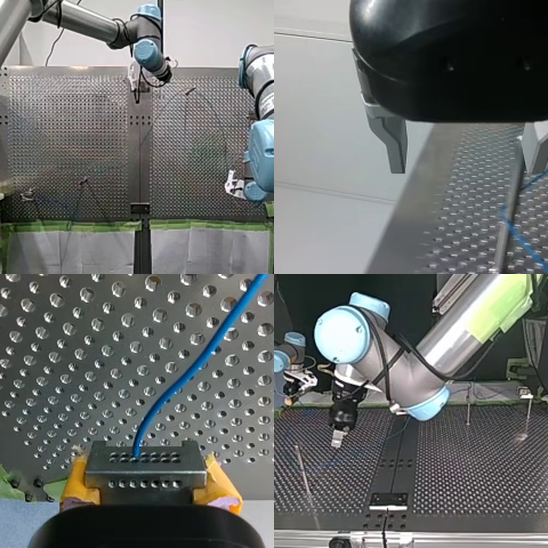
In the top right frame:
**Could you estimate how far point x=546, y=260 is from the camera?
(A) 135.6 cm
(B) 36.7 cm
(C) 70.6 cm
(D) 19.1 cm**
(B)

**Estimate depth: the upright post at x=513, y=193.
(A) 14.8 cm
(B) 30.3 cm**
(B)

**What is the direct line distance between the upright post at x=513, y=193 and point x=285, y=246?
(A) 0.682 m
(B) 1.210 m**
(B)

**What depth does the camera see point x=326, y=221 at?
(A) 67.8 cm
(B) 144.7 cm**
(B)

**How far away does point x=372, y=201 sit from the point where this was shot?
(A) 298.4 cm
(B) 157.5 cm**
(B)

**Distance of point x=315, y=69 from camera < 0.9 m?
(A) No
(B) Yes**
(A)

